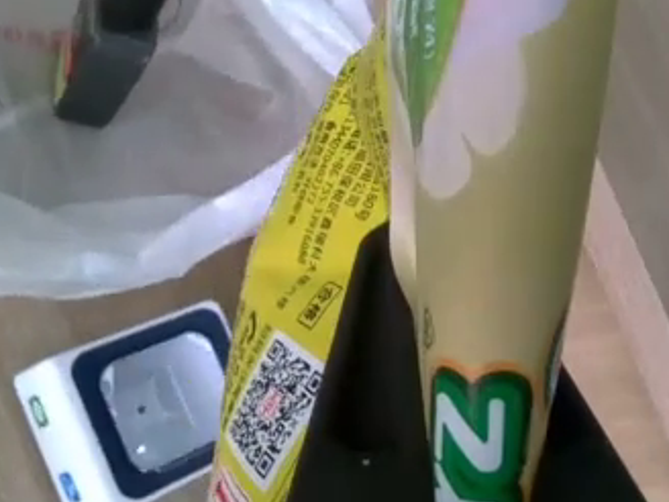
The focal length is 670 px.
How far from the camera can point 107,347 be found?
1.417 feet

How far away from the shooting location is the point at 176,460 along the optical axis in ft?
1.405

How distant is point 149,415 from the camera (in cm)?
43.1

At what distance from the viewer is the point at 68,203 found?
44.6 cm

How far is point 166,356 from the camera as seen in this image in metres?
0.452

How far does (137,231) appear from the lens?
43.6 centimetres
